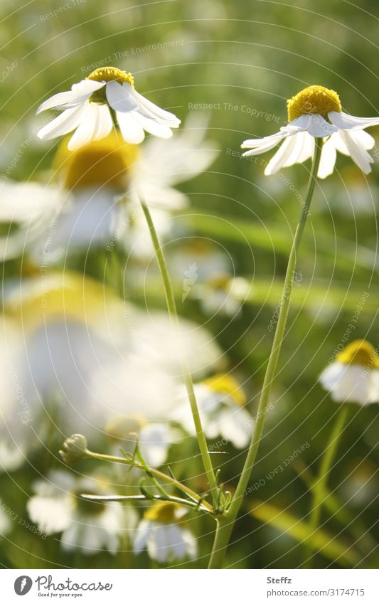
- the chamomile flower at (99, 108) length: 0.020 m.
- the drooping white petal at (72, 95) z distance from camera: 0.145 m.
- true length of the drooping white petal at (72, 95): 0.010 m.
